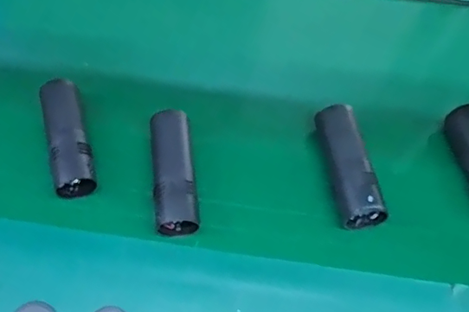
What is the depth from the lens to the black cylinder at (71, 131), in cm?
66.5
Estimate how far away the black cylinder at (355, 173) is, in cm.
66.0
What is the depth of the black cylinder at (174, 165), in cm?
64.6
